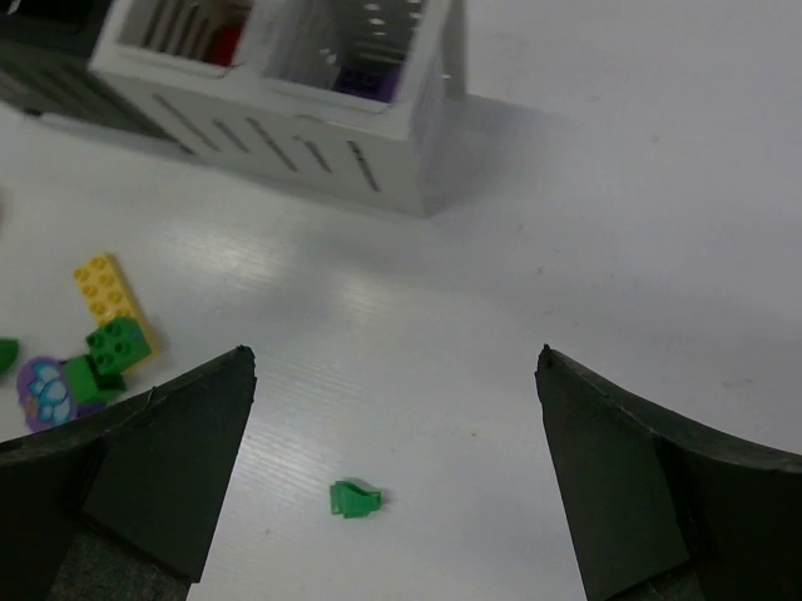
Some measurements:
**The bins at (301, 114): how far in front of the fingers, along the direction the hand points? Measure in cm. Round it.**
15

**What distance is the small green brick from the robot's fingertips? Measure in cm. Round it.**
22

**How far across, left or right, is the bins from the jaws? Measure in cm. Round it.**
5 to the left

